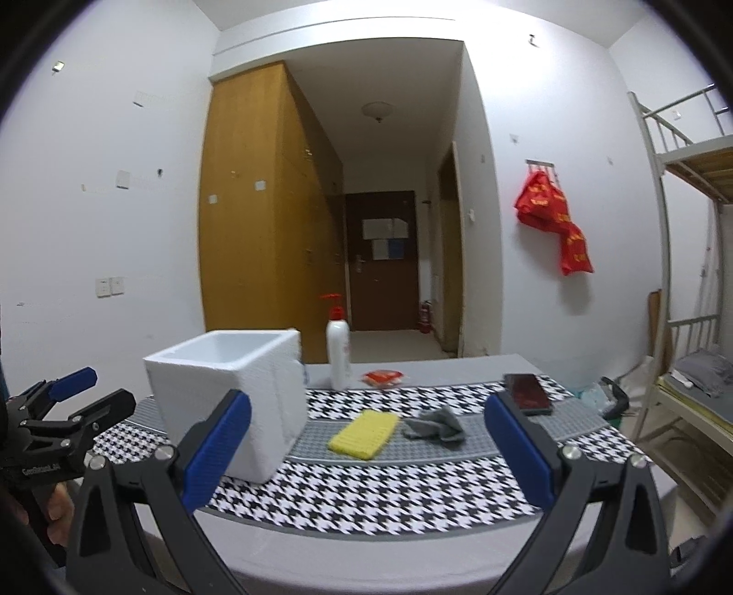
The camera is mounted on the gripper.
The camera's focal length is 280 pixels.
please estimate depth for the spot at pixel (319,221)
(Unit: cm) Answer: approximately 256.1cm
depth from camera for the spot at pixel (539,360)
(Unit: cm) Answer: approximately 141.9cm
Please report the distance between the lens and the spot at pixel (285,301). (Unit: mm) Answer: approximately 1730mm
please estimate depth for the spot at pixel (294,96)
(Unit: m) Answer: approximately 1.650m
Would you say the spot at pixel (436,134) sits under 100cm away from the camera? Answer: no
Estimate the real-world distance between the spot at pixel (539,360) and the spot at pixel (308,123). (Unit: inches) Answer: approximately 101.4in
